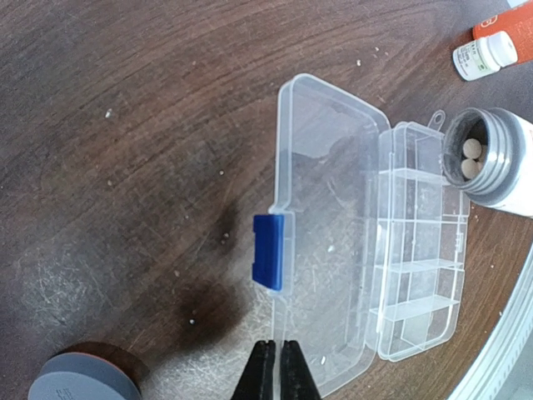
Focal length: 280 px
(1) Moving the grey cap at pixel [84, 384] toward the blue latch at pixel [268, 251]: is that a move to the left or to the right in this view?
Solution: right
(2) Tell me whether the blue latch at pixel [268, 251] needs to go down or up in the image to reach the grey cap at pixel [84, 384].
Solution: down
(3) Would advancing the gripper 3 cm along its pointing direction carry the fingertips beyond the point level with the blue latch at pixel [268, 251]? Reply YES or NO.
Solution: YES.
